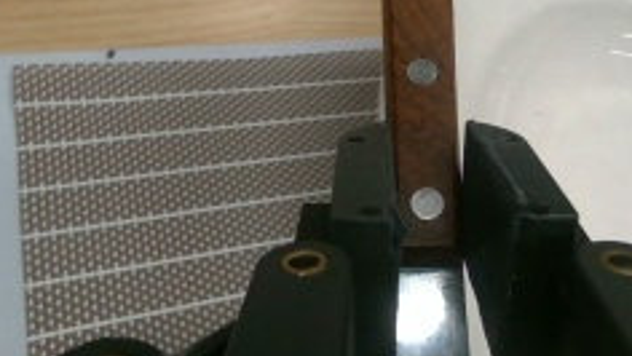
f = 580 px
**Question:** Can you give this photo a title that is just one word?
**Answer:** Grasp

**Question:** Calculate the distance from the spot at (504, 341) to the wooden-handled knife at pixel (416, 62). Report lengths in inches.
**Answer:** ~1.9 in

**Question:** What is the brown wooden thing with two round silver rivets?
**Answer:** It looks like the handle of a knife or a similar utensil.

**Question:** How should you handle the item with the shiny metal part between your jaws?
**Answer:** Grip the handle, avoid the metal end.

**Question:** Can you tell me whether the spot at (536, 239) or the spot at (603, 210) is closer to the camera?
**Answer:** the spot at (536, 239)

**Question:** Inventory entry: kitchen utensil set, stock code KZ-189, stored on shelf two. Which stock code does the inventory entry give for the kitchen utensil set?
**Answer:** The stock code given is KZ-189.

